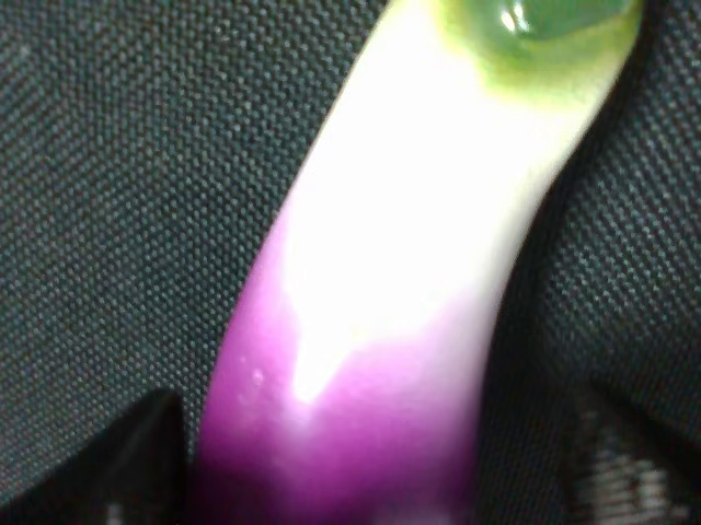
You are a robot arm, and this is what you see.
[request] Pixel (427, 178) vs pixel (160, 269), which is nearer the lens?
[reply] pixel (427, 178)
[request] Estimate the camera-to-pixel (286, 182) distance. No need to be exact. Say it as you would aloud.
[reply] twelve centimetres
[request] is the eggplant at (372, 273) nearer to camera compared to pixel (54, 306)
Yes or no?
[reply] yes
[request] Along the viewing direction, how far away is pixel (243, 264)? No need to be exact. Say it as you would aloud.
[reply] twelve centimetres
